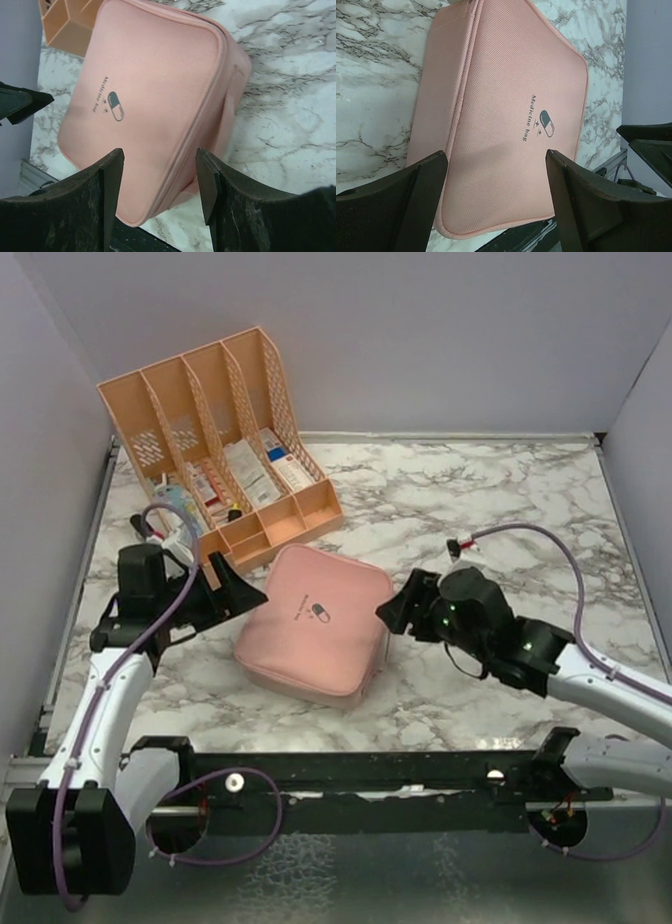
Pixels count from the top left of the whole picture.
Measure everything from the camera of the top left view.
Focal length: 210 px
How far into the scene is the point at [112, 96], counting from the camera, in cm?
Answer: ~26.0 cm
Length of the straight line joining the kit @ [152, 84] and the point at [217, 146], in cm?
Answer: ~10.0 cm
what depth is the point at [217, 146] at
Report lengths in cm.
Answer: ~23.5 cm
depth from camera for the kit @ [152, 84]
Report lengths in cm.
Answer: ~22.5 cm
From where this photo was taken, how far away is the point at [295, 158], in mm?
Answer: ~238 mm
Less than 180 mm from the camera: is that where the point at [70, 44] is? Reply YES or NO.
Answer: NO
